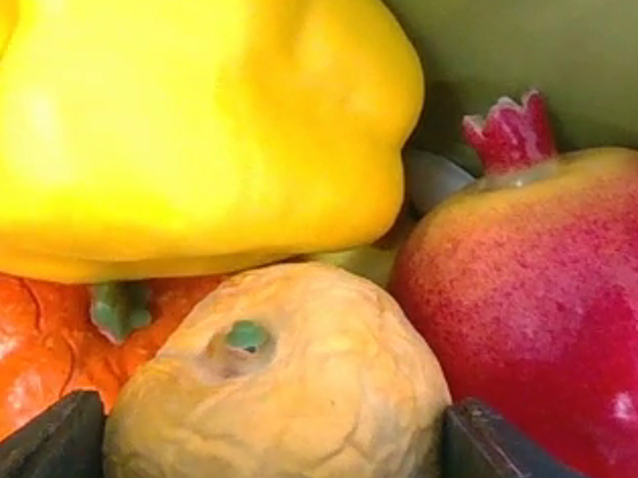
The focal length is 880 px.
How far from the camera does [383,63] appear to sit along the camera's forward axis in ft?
0.52

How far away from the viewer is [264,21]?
0.447 ft

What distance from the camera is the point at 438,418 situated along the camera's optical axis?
0.14 m

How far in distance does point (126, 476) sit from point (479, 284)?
0.230 feet

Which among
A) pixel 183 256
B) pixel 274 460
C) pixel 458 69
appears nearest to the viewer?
pixel 274 460

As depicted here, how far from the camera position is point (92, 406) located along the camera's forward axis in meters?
0.13

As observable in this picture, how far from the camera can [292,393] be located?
0.410ft

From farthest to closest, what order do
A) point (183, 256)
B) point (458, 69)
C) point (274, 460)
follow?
point (458, 69)
point (183, 256)
point (274, 460)

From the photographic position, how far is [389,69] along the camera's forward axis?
0.16m

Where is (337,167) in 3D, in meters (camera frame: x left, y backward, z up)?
(-0.003, -0.152, 0.012)

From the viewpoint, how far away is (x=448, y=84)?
178mm

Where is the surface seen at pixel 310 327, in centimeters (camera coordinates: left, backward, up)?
(0.1, -13.2, -1.3)

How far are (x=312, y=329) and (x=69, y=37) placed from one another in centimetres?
5.4

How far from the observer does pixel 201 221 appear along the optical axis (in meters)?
0.14

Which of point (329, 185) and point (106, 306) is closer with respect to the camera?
point (329, 185)

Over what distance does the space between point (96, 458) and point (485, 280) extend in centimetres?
7.4

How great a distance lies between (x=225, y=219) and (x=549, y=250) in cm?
5.8

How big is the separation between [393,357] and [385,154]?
4.4 centimetres

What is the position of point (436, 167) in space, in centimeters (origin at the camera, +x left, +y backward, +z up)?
(-2.4, -18.6, 1.5)

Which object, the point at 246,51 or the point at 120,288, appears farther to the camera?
the point at 120,288

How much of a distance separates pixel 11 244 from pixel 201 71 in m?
0.04

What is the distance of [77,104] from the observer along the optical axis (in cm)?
12.4
